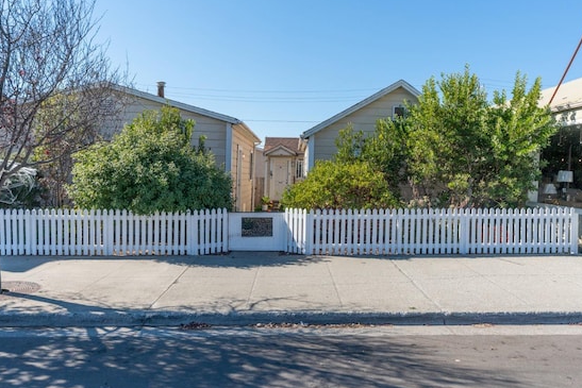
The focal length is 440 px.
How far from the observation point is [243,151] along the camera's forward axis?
1730 cm

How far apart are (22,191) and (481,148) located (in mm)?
11451

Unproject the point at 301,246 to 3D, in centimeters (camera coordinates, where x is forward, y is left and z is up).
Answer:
(936, -23, -110)

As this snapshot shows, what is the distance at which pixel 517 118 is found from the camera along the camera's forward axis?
983 cm

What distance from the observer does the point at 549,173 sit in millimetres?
11087

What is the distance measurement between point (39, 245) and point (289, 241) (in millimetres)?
5134

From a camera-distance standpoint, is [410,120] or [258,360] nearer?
[258,360]

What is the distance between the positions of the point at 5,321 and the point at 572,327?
23.1 ft

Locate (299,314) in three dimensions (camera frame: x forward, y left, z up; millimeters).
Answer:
(5635, -110, -1519)

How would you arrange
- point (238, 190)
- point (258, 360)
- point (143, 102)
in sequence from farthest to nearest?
point (238, 190), point (143, 102), point (258, 360)

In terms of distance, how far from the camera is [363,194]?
9.93 metres

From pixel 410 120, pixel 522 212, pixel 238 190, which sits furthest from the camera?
pixel 238 190

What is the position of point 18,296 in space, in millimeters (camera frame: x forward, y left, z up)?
(6462, 3874, -1452)

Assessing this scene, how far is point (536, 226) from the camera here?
9.31m

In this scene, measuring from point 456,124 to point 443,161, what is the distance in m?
0.89

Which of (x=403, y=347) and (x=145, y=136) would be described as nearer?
(x=403, y=347)

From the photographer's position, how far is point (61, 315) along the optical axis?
5671mm

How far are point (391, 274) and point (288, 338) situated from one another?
3035 mm

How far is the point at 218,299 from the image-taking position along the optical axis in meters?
6.27

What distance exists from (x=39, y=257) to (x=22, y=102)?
13.5ft

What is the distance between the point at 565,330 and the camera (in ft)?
17.5

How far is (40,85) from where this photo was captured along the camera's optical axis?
620 cm

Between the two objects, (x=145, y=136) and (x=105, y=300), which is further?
(x=145, y=136)
